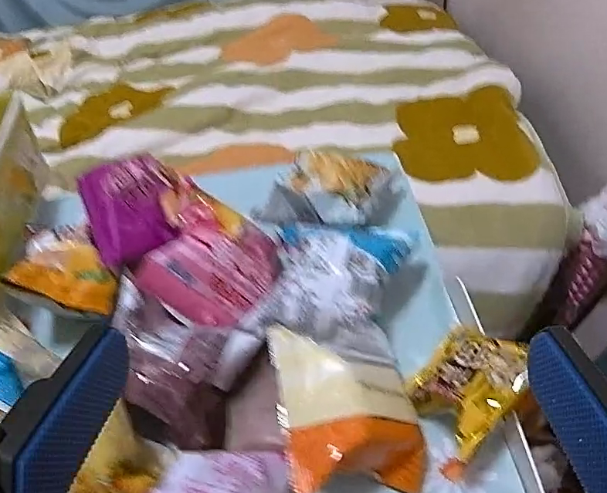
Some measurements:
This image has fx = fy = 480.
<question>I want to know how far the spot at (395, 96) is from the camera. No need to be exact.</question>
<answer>It's roughly 877 mm from the lens.</answer>
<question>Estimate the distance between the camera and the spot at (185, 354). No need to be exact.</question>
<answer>It's roughly 285 mm from the lens.</answer>
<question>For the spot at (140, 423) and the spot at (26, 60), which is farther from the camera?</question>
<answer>The farther one is the spot at (26, 60).</answer>
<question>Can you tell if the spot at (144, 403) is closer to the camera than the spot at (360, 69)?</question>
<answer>Yes.</answer>
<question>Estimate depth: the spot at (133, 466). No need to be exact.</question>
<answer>It's 254 mm away.</answer>
